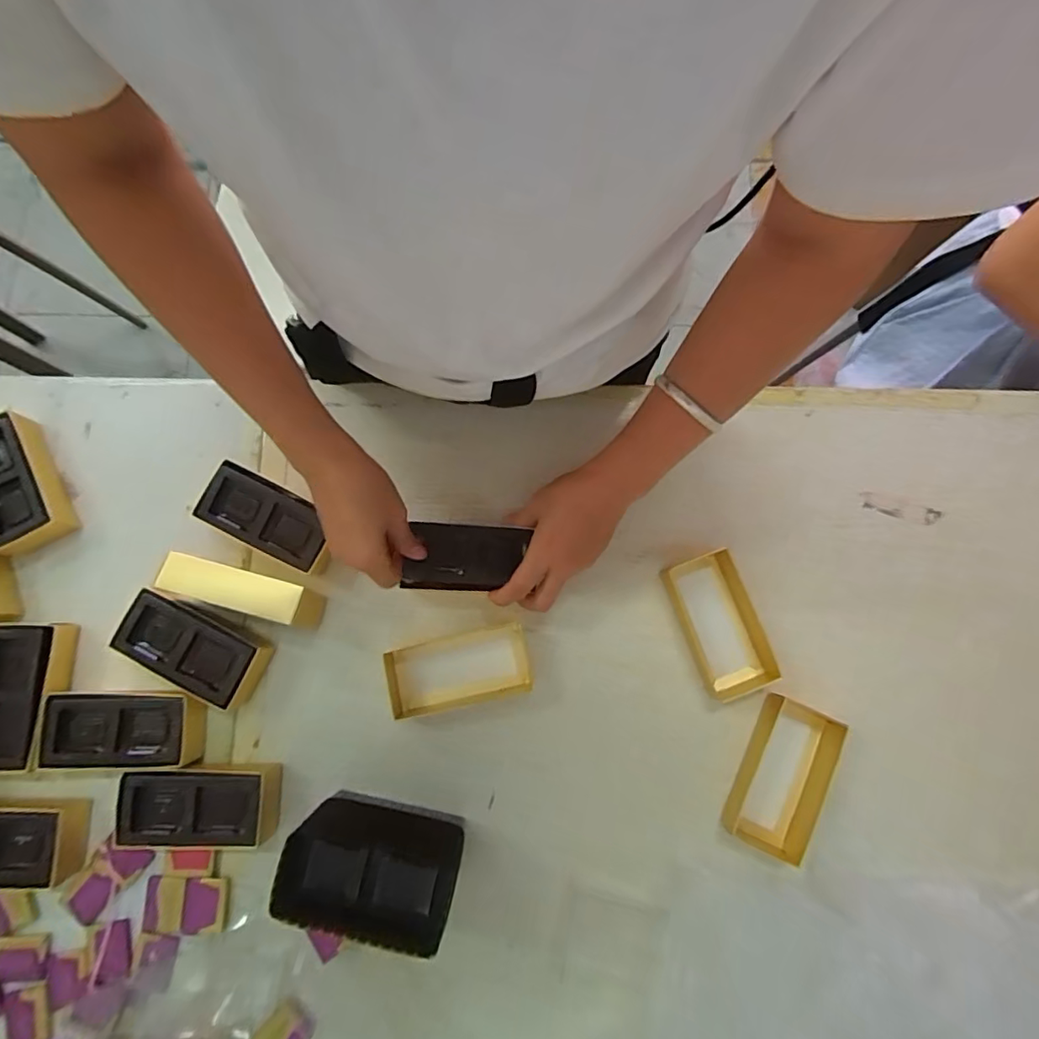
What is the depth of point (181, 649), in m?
0.436
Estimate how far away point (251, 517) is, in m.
0.450
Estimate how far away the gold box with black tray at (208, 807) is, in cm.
43.1
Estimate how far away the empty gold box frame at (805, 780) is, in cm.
43.7
